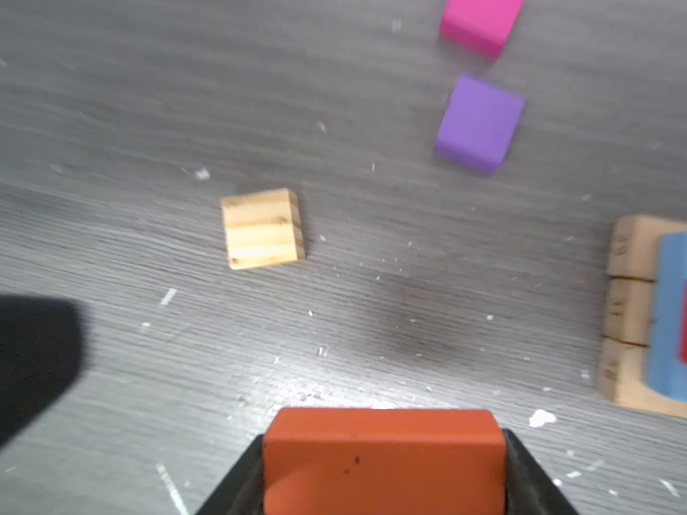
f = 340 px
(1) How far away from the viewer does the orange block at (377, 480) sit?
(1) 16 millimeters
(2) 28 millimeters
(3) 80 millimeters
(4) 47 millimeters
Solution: (3)
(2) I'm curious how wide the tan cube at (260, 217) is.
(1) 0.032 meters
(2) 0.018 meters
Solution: (1)
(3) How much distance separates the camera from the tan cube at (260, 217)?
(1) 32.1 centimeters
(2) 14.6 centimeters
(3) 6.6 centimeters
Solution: (2)
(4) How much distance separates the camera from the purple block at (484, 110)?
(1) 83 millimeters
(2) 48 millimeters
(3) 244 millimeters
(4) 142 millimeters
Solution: (4)
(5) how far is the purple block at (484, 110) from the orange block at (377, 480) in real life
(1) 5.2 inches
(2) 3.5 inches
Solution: (1)
